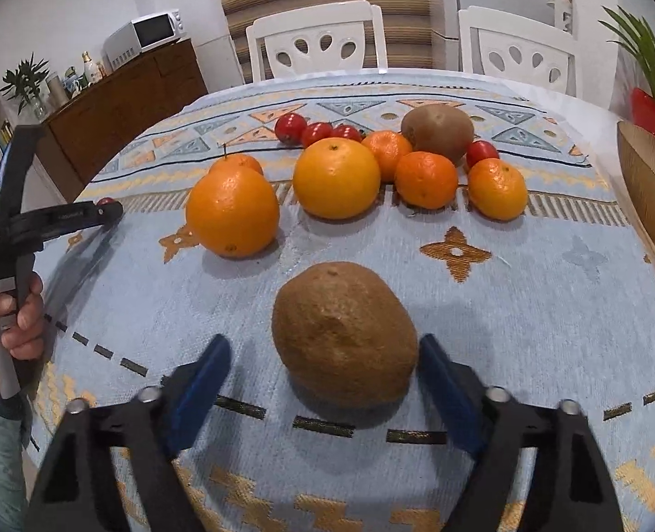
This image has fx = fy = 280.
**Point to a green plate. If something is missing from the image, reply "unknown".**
unknown

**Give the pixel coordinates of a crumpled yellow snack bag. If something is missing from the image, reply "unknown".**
unknown

**ok so the spot at pixel <179, 87> and the spot at pixel <184, 291>, which one is further away from the camera in this shot**
The spot at pixel <179, 87>

**What is the depth value of the brown kiwi near <344, 340>? Write numbers in words. If something is missing from the image, reply "unknown".**
Nine centimetres

